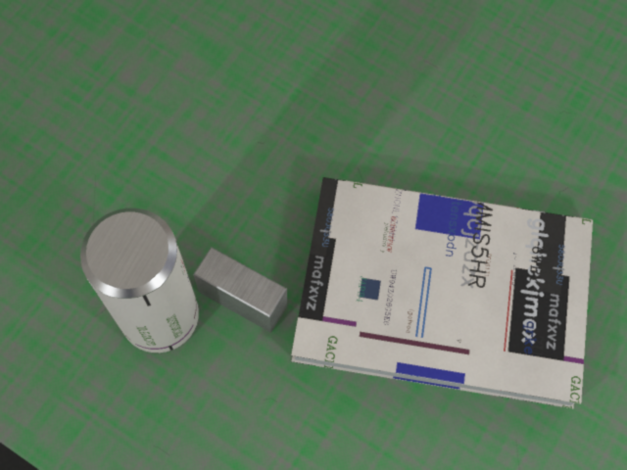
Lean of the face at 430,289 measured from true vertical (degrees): 90
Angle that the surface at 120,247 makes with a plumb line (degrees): 90
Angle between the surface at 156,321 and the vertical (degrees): 0
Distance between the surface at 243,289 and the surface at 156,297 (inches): 3.7
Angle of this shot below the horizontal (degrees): 69
